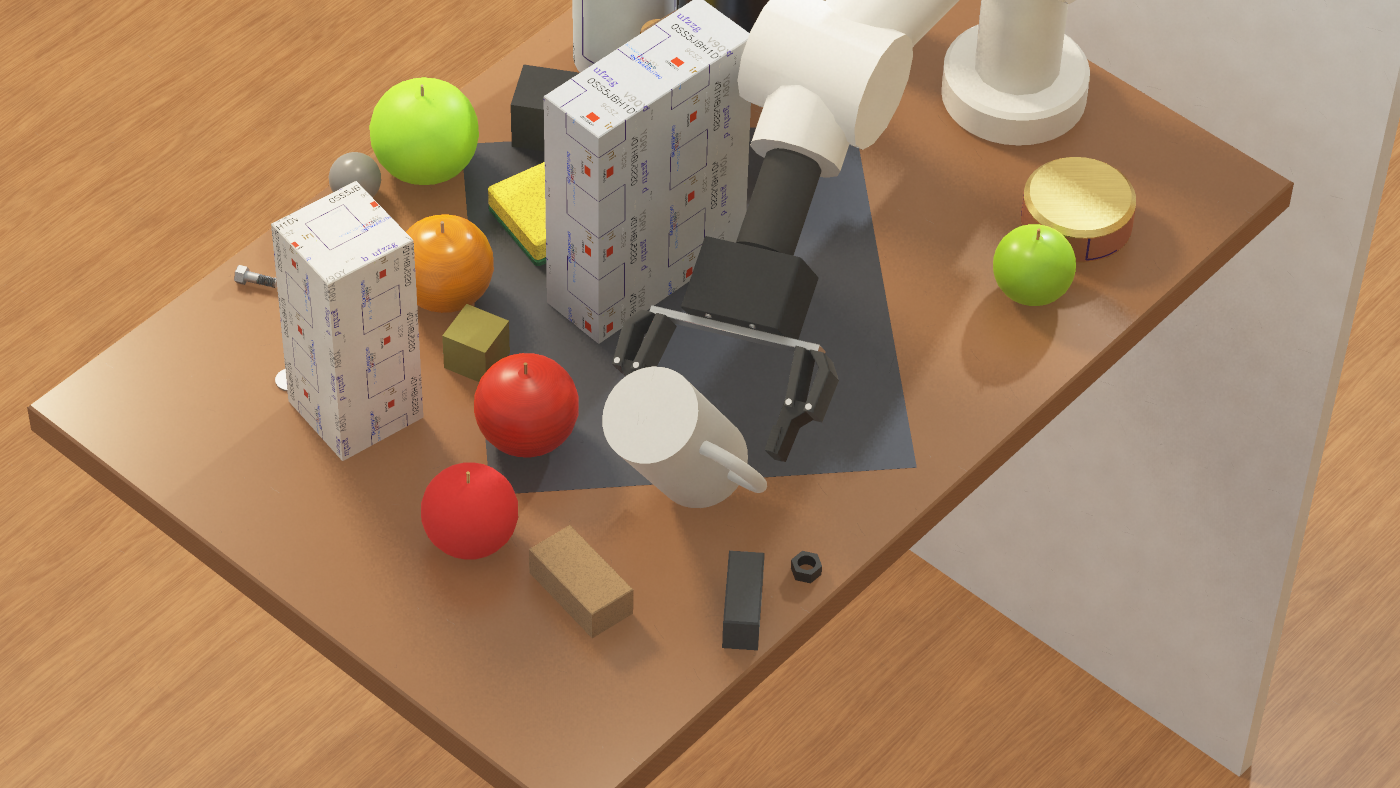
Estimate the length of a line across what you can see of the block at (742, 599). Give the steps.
Actual span ≈ 6.8 cm
Endpoints: (739, 648), (746, 552)
Span in pixels = √((746 − 739)² + (648 − 552)²) = 96 px
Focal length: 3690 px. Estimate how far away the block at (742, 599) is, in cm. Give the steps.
Depth = focal length × actual span ÷ span in pixels = 3690 × 6.8 ÷ 96 = 261.4 cm
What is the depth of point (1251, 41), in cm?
296.3
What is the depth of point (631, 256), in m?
2.68
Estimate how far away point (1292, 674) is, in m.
3.66
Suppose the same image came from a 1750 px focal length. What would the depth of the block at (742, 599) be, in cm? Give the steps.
Depth = focal length × actual span ÷ span in pixels = 1750 × 6.8 ÷ 96 = 124.0 cm
